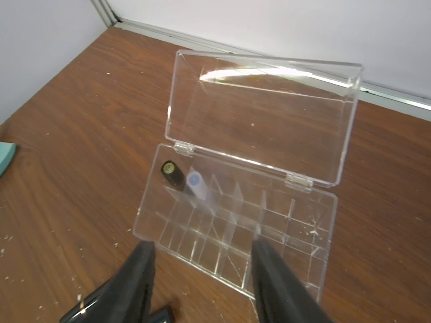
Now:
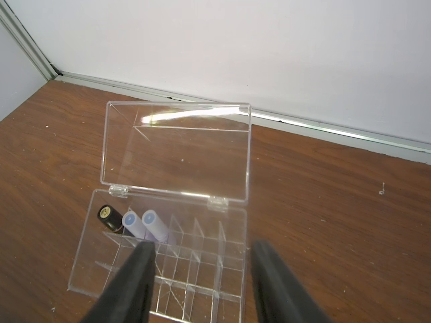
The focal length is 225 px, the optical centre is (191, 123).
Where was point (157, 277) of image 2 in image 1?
[214, 239]
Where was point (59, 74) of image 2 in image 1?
[118, 21]
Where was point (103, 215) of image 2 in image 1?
[166, 170]
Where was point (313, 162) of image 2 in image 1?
[414, 149]
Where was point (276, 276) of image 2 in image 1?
on the gripper
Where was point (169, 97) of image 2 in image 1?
[231, 52]
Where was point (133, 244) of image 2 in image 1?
[191, 204]
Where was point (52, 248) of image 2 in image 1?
[114, 190]
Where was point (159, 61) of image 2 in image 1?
[228, 9]
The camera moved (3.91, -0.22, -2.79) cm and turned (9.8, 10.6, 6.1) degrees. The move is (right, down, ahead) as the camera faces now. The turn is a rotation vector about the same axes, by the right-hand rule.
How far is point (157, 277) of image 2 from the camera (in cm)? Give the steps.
In image 1: (214, 239)
Lens distortion: small, but non-square pixels can throw off triangulation
Estimated depth ~ 28.5 cm
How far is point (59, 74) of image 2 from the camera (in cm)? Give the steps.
In image 1: (118, 21)
Lens distortion: small, but non-square pixels can throw off triangulation
Estimated depth ~ 70.3 cm
